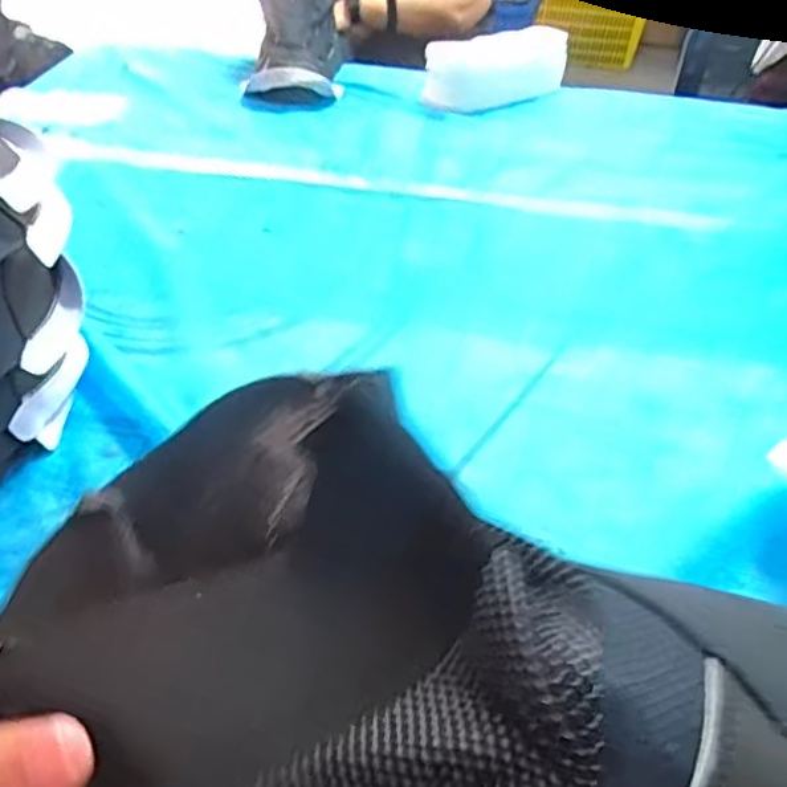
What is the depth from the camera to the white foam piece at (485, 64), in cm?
131.1
